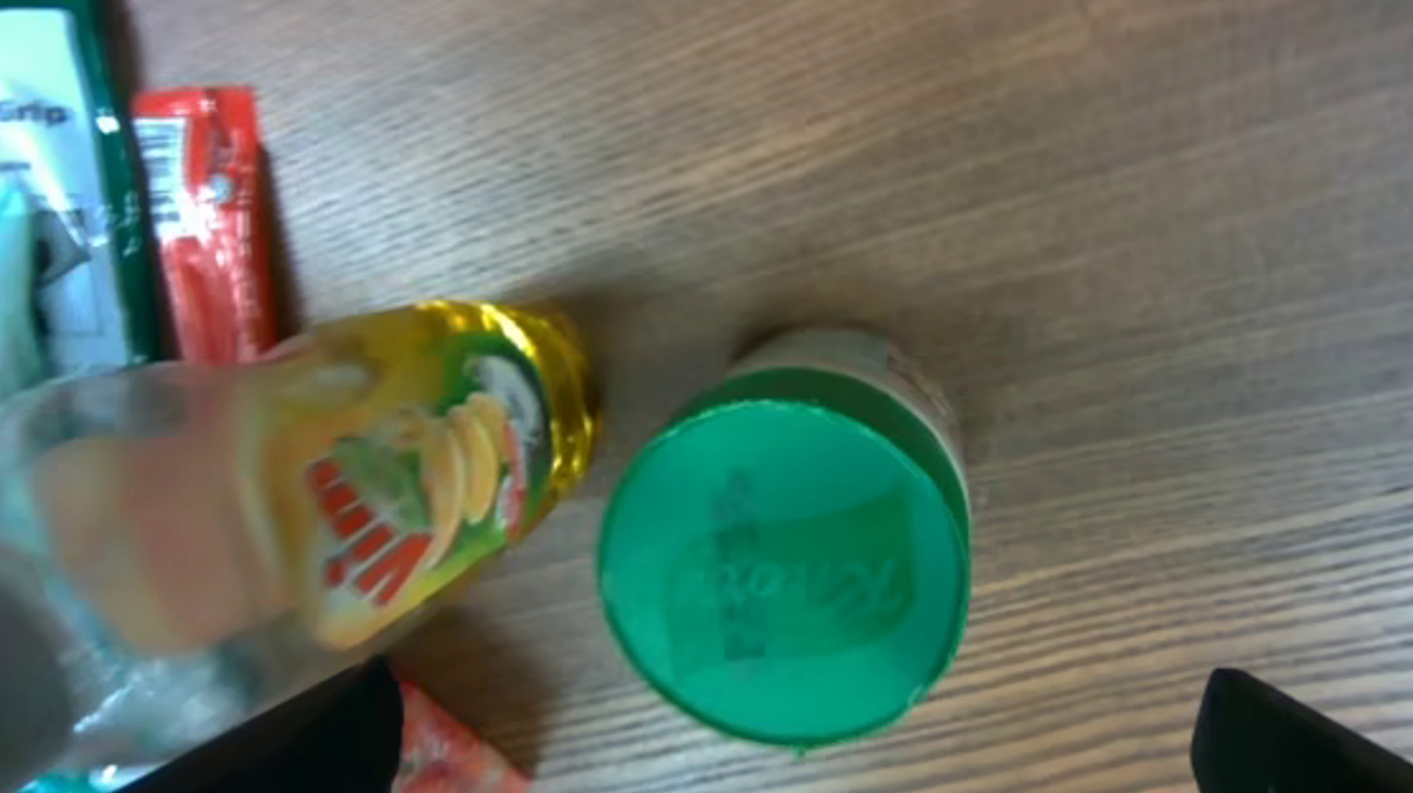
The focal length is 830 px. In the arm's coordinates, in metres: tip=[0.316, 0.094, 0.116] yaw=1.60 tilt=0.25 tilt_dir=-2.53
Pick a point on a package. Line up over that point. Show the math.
Package: at (191, 123)
Where the gripper would land: (829, 576)
Gap right in the image ≈ -0.185 m
Gap up in the image ≈ 0.081 m
Image right, in the arm's axes = (cos(yaw), sin(yaw)) = (cos(1.60), sin(1.60)) = (-0.029, 1.000)
Image up, in the arm's axes = (-sin(yaw), cos(yaw)) = (-1.000, -0.029)
Move = gap right × image right + gap up × image up = -0.185 × (-0.029, 1.000) + 0.081 × (-1.000, -0.029) = (-0.076, -0.187) m
Target = tip + move = (0.316, 0.094) + (-0.076, -0.187) = (0.240, -0.093) m
Length of the move = √((-0.076)² + (-0.187)²) = 0.202 m
Lined up before moving (within 0.02 m)? 0.202 ≥ 0.02, so no
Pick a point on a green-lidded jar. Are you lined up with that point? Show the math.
Green-lidded jar: at (786, 524)
Where the gripper would land: (829, 576)
Gap right in the image ≈ -0.008 m
Gap up in the image ≈ 0.008 m
Image right, in the arm's axes = (cos(yaw), sin(yaw)) = (cos(1.60), sin(1.60)) = (-0.029, 1.000)
Image up, in the arm's axes = (-sin(yaw), cos(yaw)) = (-1.000, -0.029)
Move = gap right × image right + gap up × image up = -0.008 × (-0.029, 1.000) + 0.008 × (-1.000, -0.029) = (-0.008, -0.008) m
Target = tip + move = (0.316, 0.094) + (-0.008, -0.008) = (0.308, 0.086) m
Length of the move = √((-0.008)² + (-0.008)²) = 0.011 m
Lined up (within 0.02 m)? 0.011 < 0.02, so yes
